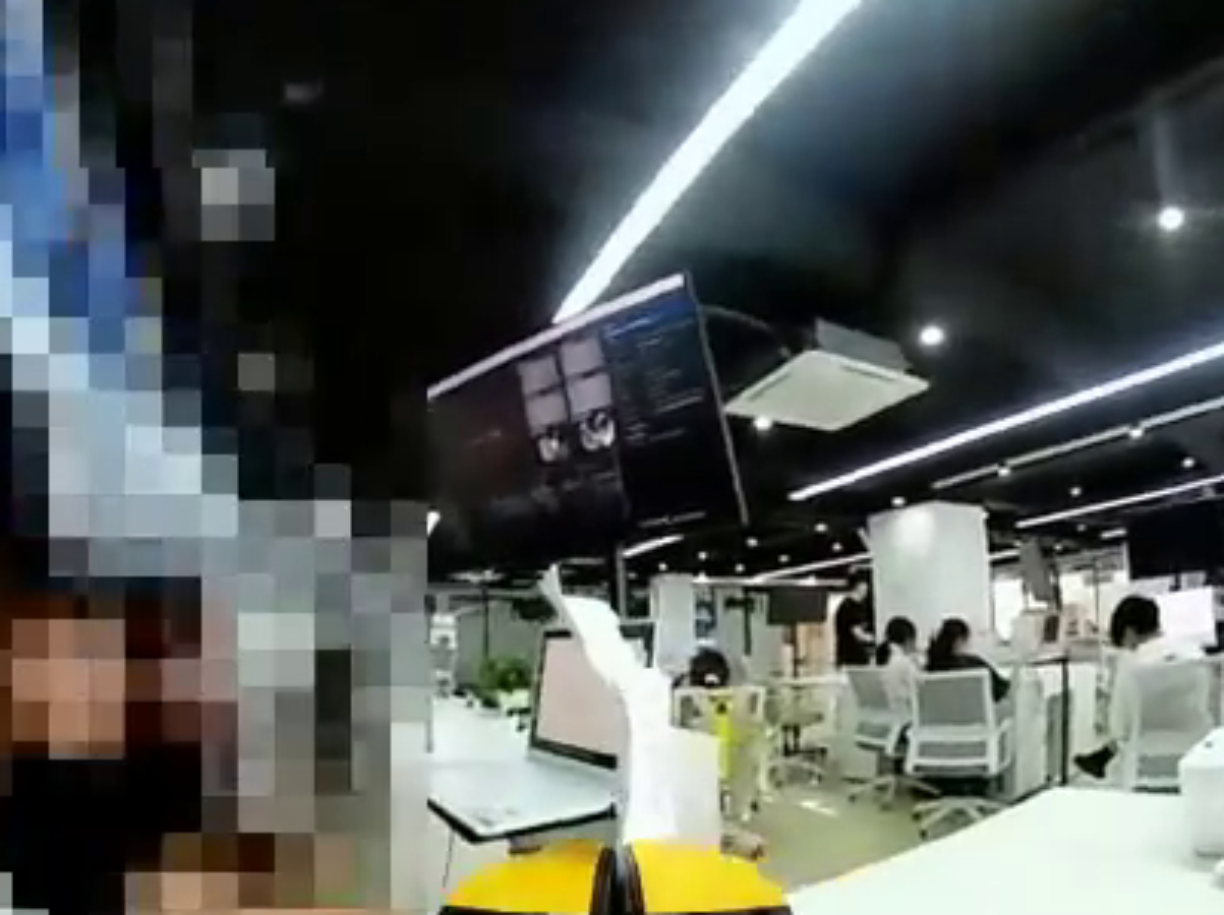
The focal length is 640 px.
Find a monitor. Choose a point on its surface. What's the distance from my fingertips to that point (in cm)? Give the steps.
Where the fingertips would meet: pixel (667, 815), depth ~ 12.8 cm
Monitor: pixel (581, 440), depth ~ 94.9 cm
Forward = object depth - fingertip depth = 94.9 - 12.8 = 82.1 cm
Right of the fingertips ~ -5.9 cm
Down from the fingertips ~ -22.4 cm
Distance = sqrt(forward**2 + right**2 + down**2) = sqrt(82.1**2 + (-5.9)**2 + (-22.4)**2) = 85.3 cm
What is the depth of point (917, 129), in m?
1.88
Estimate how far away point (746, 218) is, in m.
2.51
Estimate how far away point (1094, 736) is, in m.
3.21
